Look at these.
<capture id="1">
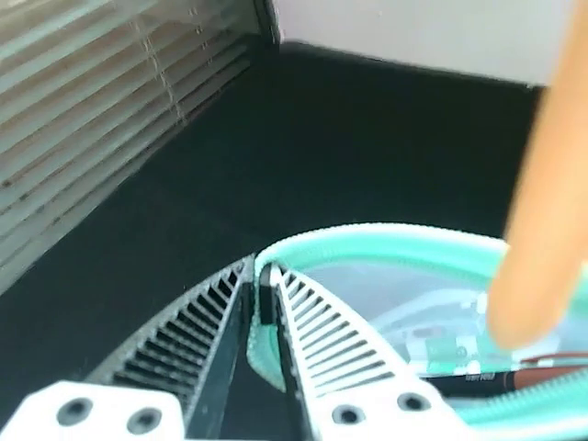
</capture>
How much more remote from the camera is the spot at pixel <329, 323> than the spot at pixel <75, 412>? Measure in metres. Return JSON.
{"value_m": 0.026}
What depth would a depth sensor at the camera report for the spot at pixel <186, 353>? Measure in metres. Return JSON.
{"value_m": 0.091}
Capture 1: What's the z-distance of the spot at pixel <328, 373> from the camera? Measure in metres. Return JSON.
{"value_m": 0.083}
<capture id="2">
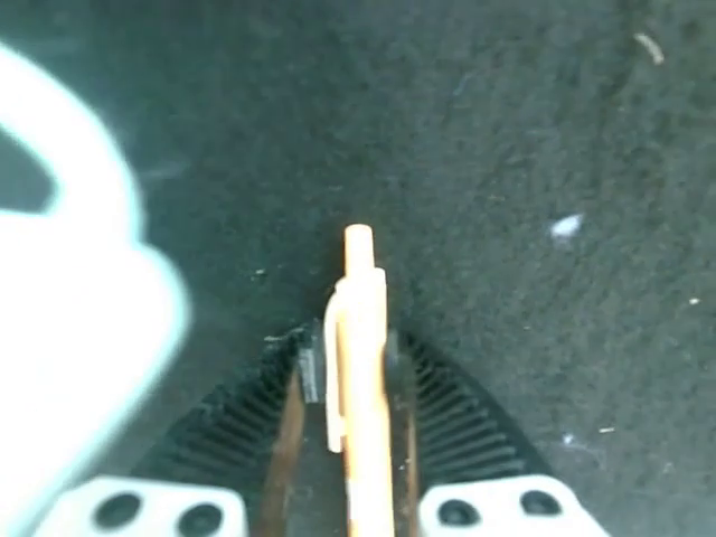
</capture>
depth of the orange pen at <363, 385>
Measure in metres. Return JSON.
{"value_m": 0.124}
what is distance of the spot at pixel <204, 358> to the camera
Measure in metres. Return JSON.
{"value_m": 0.150}
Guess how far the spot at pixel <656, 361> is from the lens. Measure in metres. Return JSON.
{"value_m": 0.134}
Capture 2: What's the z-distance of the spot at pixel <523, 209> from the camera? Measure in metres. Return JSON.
{"value_m": 0.125}
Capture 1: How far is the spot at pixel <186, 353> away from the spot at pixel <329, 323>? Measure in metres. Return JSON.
{"value_m": 0.032}
